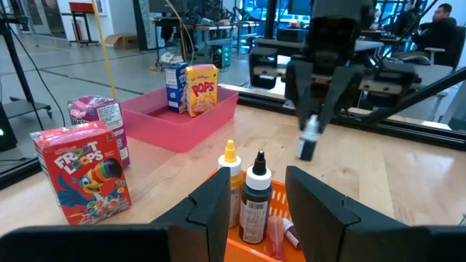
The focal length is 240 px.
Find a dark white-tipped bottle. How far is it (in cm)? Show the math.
Position in the image: (309, 135)
Opposite edges: (302, 160), (315, 115)
Size in pixels = √((315 − 302)² + (160 − 115)²) = 47 px
True size ≈ 4.9 cm
Distance from the camera = focal length × true size ÷ size in pixels = 240 × 4.9 ÷ 47 = 25.0 cm
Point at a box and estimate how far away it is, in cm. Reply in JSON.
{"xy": [80, 160], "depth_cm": 26.5}
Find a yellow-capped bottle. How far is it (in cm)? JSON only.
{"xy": [228, 159], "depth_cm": 26.8}
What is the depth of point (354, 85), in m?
0.256
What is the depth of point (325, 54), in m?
0.271
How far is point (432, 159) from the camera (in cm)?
49.3
